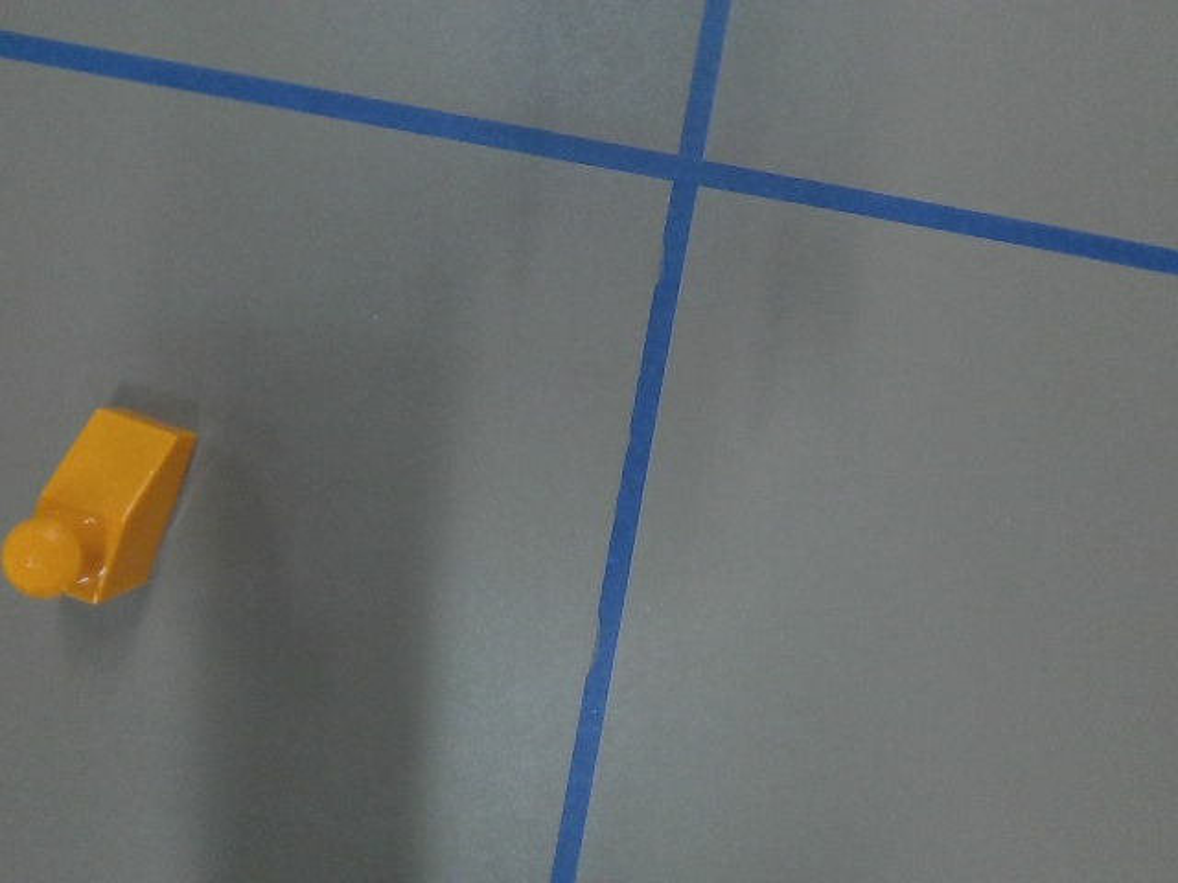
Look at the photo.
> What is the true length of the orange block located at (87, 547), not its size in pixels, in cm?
about 6.7 centimetres
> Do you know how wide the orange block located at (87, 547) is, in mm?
about 45 millimetres
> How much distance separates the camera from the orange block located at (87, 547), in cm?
about 28.8 centimetres
